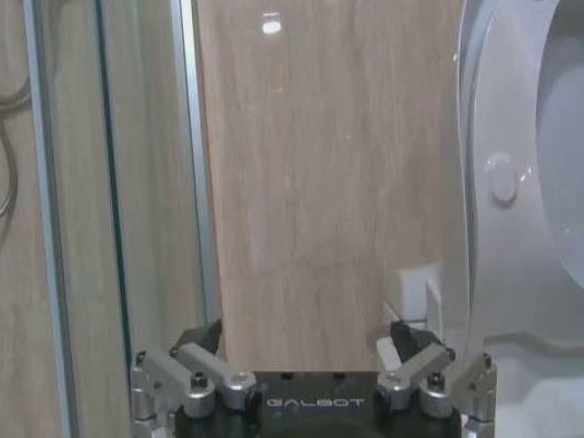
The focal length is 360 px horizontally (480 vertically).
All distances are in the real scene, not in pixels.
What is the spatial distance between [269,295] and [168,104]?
389mm

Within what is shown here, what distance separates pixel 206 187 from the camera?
81.5cm

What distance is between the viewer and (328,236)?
31.49 inches

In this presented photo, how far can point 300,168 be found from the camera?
2.668 feet

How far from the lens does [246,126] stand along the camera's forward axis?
0.834m

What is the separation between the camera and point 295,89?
821 millimetres

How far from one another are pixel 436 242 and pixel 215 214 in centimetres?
51.1

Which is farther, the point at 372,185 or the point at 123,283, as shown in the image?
the point at 372,185

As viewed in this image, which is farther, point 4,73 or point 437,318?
point 4,73

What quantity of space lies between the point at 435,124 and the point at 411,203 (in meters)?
0.142

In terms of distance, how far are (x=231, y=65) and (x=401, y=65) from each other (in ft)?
1.279

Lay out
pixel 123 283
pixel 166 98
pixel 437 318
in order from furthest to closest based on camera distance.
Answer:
pixel 166 98 > pixel 437 318 > pixel 123 283

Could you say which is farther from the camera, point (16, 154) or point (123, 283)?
point (16, 154)

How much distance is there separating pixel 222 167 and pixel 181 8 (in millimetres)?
275

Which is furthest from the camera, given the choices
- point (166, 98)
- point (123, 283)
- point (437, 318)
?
point (166, 98)

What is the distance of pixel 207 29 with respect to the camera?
2.721ft

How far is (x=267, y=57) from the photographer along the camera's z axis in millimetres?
819

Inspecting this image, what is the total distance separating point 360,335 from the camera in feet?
2.590

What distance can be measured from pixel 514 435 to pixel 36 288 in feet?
3.051

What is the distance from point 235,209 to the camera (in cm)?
83.0

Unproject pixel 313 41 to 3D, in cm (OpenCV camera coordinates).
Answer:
(4.8, -30.4, 81.1)

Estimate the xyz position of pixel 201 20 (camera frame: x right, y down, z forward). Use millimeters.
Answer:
(-215, -351, 833)

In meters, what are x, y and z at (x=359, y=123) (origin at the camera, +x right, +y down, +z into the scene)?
(0.150, -0.161, 0.796)
